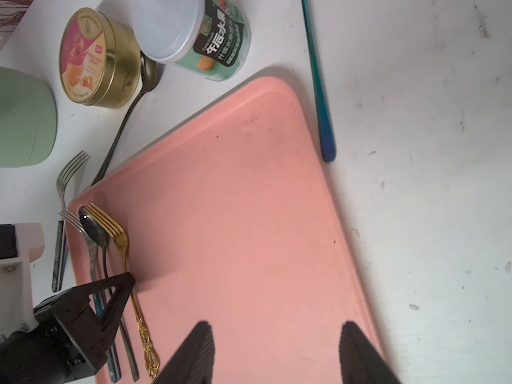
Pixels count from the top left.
1. Mirror the photo across its vertical centre line. From the dark spoon at x=127, y=117, which way is the iridescent spoon at x=313, y=62 now, left or right?
[1] left
[2] right
[1] left
2. If I slice the image with a vertical cut through the gripper, which piece, right or left, would not contain the dark spoon at x=127, y=117?
[1] left
[2] right
[2] right
3. In Hebrew reading order, which of the iridescent spoon at x=313, y=62 or the lidded cup at x=195, y=19 would be read last?
[1] the iridescent spoon
[2] the lidded cup
[2] the lidded cup
